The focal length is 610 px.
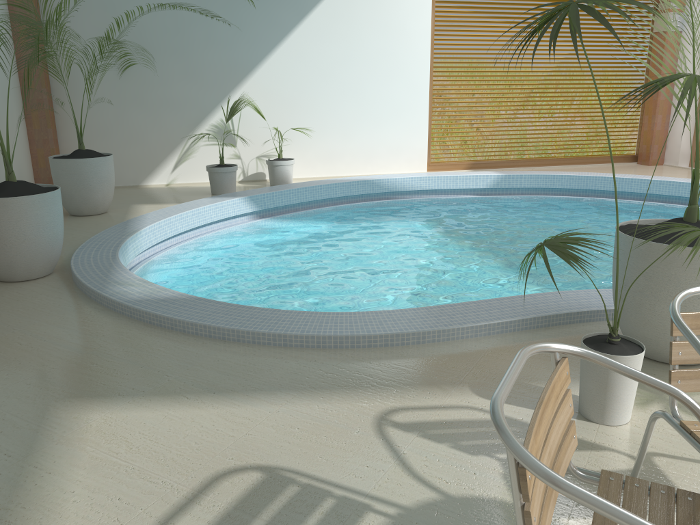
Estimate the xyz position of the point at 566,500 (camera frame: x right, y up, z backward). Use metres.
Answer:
(0.74, -0.81, -2.07)

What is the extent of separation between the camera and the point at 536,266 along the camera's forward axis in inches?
222

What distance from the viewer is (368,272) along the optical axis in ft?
18.0

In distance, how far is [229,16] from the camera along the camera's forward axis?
8399 mm

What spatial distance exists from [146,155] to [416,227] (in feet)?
13.4

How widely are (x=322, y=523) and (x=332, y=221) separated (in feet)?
19.0

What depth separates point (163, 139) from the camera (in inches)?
339

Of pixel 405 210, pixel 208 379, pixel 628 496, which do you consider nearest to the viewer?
pixel 628 496

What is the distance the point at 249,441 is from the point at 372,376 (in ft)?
2.50

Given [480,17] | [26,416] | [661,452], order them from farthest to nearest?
1. [480,17]
2. [26,416]
3. [661,452]

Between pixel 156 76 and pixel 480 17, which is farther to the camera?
pixel 480 17

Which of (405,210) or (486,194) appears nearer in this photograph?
(405,210)

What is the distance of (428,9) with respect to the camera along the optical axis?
29.9 feet

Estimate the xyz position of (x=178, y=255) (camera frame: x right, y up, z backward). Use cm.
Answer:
(-172, 7, -610)

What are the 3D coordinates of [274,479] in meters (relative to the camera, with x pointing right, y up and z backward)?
(-0.27, -0.78, -2.19)

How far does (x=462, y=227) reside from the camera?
722 cm

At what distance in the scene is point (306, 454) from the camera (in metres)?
2.34

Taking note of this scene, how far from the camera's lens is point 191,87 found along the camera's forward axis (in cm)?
851

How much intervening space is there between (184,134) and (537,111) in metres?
10.6

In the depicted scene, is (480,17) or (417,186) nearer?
(417,186)

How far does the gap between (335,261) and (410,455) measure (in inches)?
142

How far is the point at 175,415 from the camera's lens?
2621mm

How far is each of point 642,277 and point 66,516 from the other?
8.70ft
